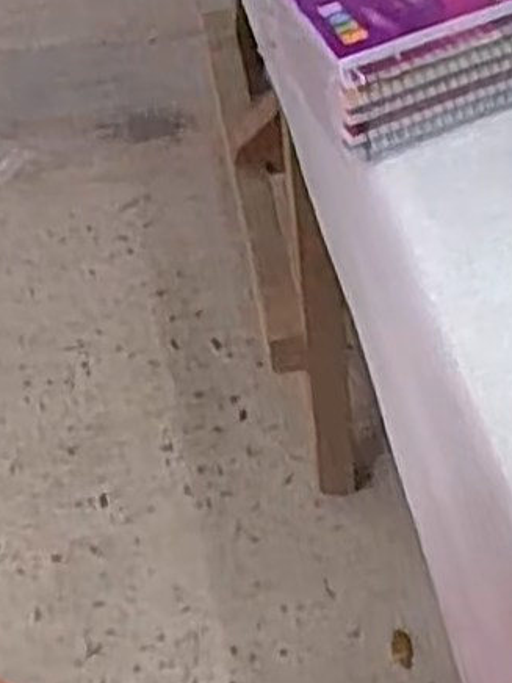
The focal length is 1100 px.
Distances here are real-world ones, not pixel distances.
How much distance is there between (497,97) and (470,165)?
38 millimetres

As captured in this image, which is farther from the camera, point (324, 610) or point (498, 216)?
point (324, 610)

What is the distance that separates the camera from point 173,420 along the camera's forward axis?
52.70 inches

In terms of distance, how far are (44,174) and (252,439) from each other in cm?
53.6

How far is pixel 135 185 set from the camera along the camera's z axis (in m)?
1.503

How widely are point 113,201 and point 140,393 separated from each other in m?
0.296

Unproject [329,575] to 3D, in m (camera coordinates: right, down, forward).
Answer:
(0.083, 0.260, 1.234)

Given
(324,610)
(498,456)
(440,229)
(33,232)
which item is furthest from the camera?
(33,232)

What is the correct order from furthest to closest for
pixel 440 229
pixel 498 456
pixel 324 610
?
pixel 324 610 > pixel 440 229 > pixel 498 456

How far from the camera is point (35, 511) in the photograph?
1.274 metres

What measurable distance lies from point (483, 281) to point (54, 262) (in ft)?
3.390

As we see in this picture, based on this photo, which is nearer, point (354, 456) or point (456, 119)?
point (456, 119)

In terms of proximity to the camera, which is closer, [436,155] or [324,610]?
[436,155]

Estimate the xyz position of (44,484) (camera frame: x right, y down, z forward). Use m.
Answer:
(-0.243, 0.165, 1.290)

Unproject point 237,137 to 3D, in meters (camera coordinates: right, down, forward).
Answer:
(-0.022, -0.243, 1.295)

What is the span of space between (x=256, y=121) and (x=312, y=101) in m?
0.774

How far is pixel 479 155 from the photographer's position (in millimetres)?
532

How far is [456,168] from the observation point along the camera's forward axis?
1.731 ft

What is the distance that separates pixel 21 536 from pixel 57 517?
0.044 m

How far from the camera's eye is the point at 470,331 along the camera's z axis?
0.477 meters

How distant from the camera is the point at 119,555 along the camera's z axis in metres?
1.250

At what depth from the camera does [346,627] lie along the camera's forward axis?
1.202 meters

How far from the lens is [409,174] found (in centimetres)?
52.7
